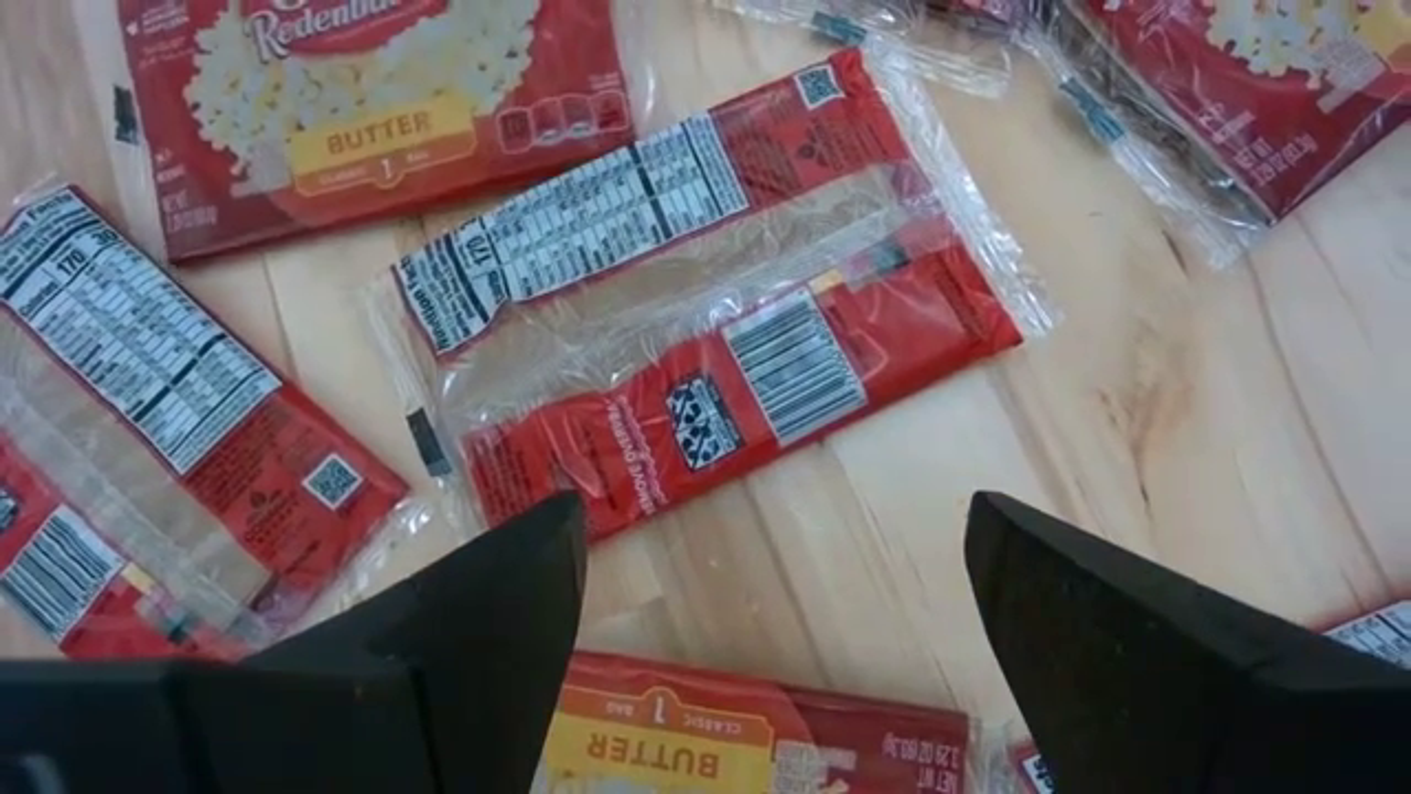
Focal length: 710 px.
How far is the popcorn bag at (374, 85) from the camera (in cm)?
24.5
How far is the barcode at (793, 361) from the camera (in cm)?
20.8
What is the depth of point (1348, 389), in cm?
19.6
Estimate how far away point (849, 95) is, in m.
0.218
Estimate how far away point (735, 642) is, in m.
0.201
